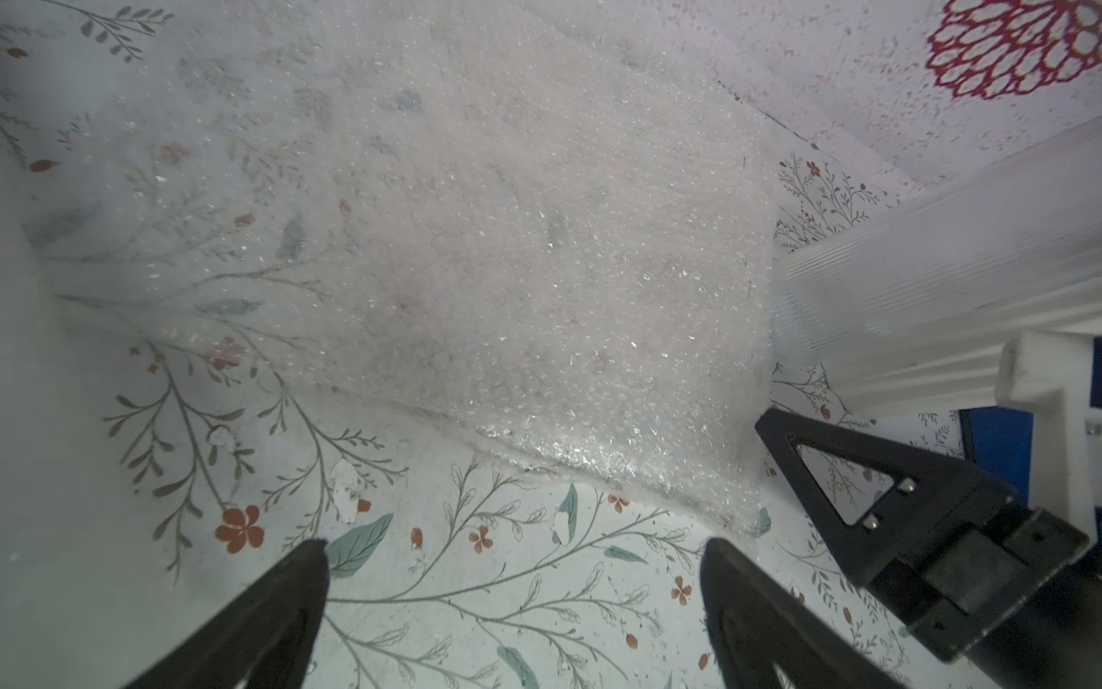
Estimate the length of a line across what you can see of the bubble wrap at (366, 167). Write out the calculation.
True span ≈ 42.7 cm
Endpoints: (120, 88), (766, 295)
Span in pixels = sqrt((766 - 120)^2 + (295 - 88)^2) = 678 px
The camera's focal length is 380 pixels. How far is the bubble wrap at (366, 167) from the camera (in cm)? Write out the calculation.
Distance = focal length * true span / span in pixels = 380 * 42.7 / 678 = 23.9 cm
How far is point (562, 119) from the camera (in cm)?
29.0
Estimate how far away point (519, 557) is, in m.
0.20
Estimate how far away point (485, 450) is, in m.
0.21
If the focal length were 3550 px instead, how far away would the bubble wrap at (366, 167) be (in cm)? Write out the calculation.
Distance = focal length * true span / span in pixels = 3550 * 42.7 / 678 = 223.6 cm
